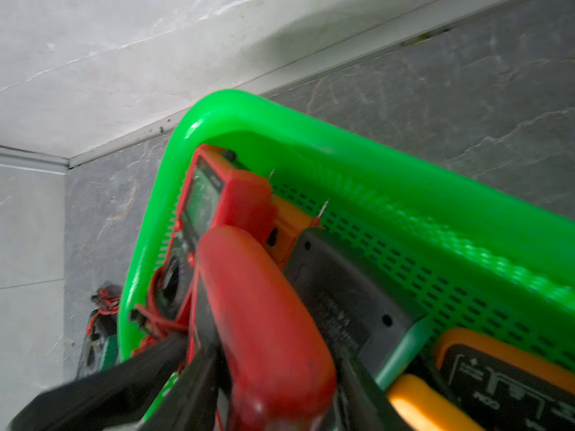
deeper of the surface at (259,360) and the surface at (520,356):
surface at (520,356)
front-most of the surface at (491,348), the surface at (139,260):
surface at (491,348)
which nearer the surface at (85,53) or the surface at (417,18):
surface at (417,18)
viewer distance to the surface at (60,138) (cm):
47
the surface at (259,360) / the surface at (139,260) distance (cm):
19
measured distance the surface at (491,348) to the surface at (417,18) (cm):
22
